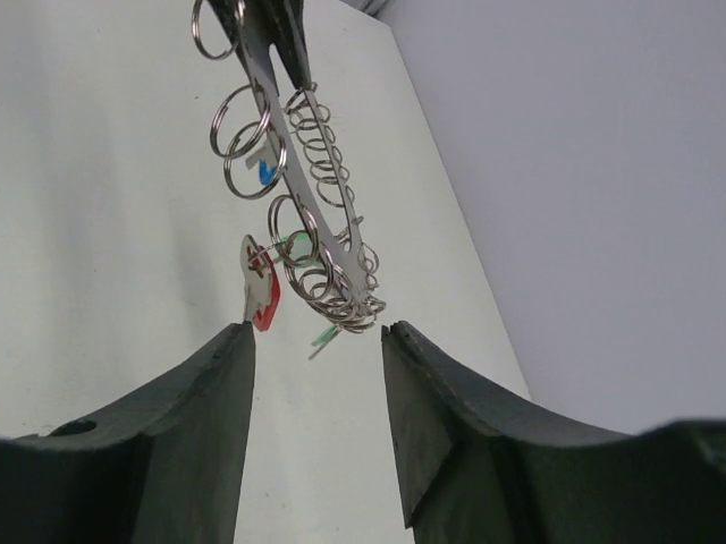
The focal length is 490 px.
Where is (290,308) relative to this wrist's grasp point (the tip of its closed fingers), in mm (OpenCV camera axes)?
(-56, 16, 317)

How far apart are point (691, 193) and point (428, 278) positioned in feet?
0.986

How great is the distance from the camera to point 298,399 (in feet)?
1.409

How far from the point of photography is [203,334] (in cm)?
39.1

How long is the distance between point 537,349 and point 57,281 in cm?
58.2

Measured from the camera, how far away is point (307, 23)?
697 mm

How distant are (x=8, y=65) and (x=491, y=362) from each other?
0.609 metres

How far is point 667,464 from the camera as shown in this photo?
0.035m

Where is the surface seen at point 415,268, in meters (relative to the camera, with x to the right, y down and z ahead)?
(0.065, -0.005, 0.630)

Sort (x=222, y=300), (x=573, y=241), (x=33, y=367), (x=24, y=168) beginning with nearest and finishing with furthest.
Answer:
(x=33, y=367)
(x=24, y=168)
(x=222, y=300)
(x=573, y=241)

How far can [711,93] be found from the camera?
55.3 cm

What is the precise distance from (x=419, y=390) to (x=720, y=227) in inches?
22.88

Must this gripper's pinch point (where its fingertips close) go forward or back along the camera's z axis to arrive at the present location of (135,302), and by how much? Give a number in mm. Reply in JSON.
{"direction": "forward", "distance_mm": 214}

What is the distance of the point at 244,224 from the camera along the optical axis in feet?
1.532

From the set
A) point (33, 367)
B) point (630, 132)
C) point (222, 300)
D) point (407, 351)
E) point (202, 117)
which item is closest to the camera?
point (407, 351)

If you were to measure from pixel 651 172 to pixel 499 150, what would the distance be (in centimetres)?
20.3

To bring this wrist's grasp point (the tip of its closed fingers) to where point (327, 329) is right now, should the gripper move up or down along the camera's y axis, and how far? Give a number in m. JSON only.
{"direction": "down", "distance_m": 0.037}

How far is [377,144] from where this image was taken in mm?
688

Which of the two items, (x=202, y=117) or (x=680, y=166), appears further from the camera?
(x=680, y=166)

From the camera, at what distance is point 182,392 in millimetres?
88

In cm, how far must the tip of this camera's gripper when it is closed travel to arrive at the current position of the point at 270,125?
8.2

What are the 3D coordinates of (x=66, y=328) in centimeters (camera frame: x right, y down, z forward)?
(-20.5, 3.9, 32.0)

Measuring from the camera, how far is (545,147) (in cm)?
68.0

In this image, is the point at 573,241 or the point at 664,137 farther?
the point at 573,241

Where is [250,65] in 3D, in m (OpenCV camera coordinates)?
(-0.043, -0.078, 0.181)

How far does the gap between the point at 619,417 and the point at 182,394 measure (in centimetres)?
64.1
